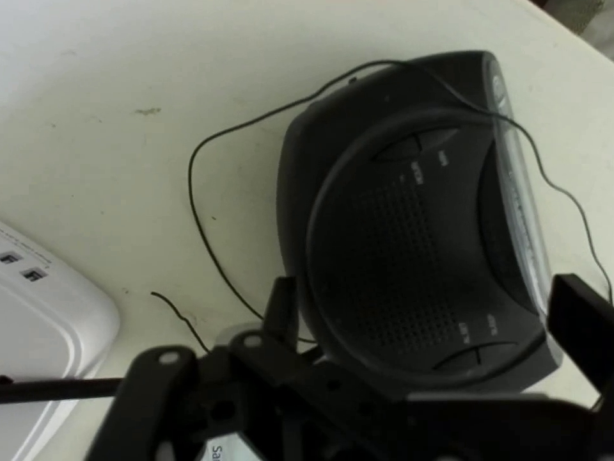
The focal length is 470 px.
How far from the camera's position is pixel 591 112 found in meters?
0.202

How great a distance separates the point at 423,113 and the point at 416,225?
0.037 meters

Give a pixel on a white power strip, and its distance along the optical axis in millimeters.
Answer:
[22,321], 162 millimeters

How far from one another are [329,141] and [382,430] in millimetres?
104

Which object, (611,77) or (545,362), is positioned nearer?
(545,362)

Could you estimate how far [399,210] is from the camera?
15.3 centimetres

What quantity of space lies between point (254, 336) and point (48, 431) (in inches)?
4.28

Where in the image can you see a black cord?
(29, 390)

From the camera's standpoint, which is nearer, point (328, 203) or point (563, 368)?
point (328, 203)

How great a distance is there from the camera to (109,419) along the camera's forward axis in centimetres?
9.1

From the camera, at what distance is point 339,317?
163 millimetres

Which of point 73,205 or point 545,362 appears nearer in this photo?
point 545,362

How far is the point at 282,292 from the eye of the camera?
0.143 meters

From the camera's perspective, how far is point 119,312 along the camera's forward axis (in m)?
0.203

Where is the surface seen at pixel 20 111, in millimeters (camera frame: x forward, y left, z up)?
(193, 112, 47)

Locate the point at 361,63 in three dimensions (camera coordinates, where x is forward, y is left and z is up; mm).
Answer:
(195, -23, 70)

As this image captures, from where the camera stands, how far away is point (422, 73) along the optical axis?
157 mm

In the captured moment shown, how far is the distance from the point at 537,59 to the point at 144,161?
172mm

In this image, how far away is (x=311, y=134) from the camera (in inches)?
6.45
